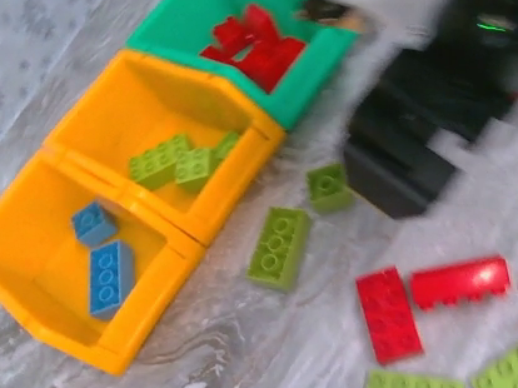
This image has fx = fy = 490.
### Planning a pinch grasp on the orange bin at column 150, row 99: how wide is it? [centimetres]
12.4

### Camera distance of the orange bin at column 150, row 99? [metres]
0.494

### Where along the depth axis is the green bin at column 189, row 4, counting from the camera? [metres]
0.487

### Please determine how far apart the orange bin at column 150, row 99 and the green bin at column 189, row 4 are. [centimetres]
10.2

